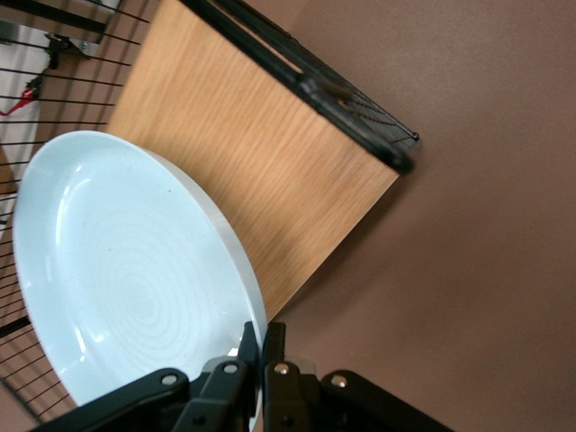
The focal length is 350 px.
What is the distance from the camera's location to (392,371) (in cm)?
36.6

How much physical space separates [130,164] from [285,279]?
3.97 inches

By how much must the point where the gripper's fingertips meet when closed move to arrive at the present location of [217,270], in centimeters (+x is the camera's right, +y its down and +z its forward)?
(-2.4, -3.4, 0.3)

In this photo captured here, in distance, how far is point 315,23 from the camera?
0.308 m

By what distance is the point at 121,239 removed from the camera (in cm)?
19.4

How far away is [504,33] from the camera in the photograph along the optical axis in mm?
263

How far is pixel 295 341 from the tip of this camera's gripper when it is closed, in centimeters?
25.1

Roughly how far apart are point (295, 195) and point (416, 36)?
200 mm

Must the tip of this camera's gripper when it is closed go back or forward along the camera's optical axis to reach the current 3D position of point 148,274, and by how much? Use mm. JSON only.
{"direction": "forward", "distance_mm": 28}

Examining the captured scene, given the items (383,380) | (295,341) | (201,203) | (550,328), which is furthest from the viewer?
(295,341)

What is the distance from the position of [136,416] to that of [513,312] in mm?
325

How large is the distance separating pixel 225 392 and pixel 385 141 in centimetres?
10.3

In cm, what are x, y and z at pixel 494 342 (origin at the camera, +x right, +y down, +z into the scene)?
(19.0, 11.7, 32.1)

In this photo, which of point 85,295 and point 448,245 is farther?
point 448,245

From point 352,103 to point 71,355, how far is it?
0.232m

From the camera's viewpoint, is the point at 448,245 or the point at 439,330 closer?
the point at 448,245

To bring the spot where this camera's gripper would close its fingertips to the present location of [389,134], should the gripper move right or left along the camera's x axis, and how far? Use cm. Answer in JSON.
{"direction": "right", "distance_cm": 6.4}

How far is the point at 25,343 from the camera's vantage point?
58.9 cm

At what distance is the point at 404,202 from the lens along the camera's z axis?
1.051 feet

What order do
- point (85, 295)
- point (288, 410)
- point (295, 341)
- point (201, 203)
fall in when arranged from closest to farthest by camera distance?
point (288, 410) < point (201, 203) < point (85, 295) < point (295, 341)

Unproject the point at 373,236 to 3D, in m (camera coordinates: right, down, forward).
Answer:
(0.080, 0.018, 0.338)

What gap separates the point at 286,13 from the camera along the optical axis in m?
0.314

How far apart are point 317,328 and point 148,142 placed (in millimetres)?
274

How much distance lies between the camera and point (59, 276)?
22.1 cm

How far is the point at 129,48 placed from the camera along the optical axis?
1.234 ft

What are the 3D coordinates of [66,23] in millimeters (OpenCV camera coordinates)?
(-219, -189, 337)
